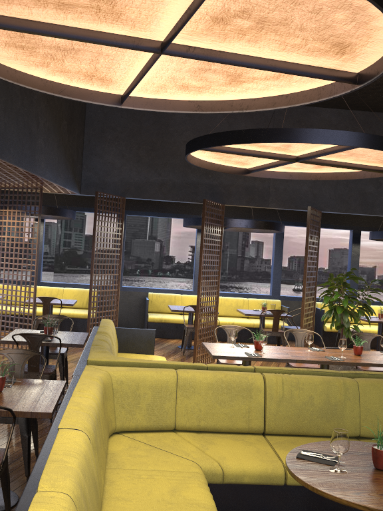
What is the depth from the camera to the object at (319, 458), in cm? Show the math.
Edge pixels: (297, 453), (337, 462)
Real size parallel to the image plane ≈ 21.9 cm
Apparent size = √((337 - 297)² + (462 - 453)²) = 41 px
Focal length ≈ 590 px
Depth = focal length × real size / apparent size = 590 × 21.9 / 41 = 315.1 cm
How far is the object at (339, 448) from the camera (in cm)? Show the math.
Edge pixels: (340, 428), (338, 473)
Real size parallel to the image plane ≈ 22.5 cm
Apparent size = √((340 - 338)² + (473 - 428)²) = 45 px
Depth = focal length × real size / apparent size = 590 × 22.5 / 45 = 295.0 cm
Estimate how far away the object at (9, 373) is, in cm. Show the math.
Edge pixels: (10, 361), (8, 387)
Real size parallel to the image plane ≈ 19.2 cm
Apparent size = √((10 - 8)² + (387 - 361)²) = 26 px
Depth = focal length × real size / apparent size = 590 × 19.2 / 26 = 435.7 cm
